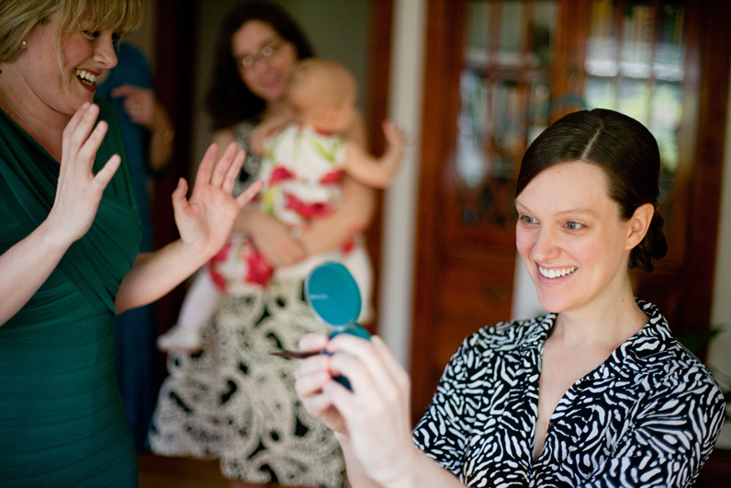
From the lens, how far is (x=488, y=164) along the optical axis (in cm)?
326

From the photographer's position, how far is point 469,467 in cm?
110

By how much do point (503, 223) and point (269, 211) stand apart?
1414 mm

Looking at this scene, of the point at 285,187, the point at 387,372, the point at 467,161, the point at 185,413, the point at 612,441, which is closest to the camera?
the point at 387,372

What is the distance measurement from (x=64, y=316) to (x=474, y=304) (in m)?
2.47

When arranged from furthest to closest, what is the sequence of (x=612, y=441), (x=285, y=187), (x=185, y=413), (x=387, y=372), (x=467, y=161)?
(x=467, y=161) > (x=185, y=413) > (x=285, y=187) > (x=612, y=441) > (x=387, y=372)

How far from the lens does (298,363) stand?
7.60 feet

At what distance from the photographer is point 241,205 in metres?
1.31

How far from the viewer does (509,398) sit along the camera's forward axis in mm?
1146

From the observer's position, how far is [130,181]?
1.24 m

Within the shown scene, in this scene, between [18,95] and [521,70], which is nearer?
[18,95]

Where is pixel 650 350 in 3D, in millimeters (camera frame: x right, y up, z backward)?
(490, -183, -1068)

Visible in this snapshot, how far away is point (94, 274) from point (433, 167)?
2.35m

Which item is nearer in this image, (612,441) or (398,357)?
(612,441)

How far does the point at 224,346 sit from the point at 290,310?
0.32 m

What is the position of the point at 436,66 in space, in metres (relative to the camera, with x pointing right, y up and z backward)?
(0.36, 0.91, -3.18)

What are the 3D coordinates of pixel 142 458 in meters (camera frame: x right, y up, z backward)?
(-1.02, -0.98, -2.86)

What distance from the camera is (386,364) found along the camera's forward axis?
737 mm

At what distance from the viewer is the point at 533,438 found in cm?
108

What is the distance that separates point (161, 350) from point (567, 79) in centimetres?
266

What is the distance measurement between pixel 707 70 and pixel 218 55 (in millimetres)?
2159

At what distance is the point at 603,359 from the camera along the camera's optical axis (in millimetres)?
1119

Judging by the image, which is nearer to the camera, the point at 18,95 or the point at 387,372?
the point at 387,372
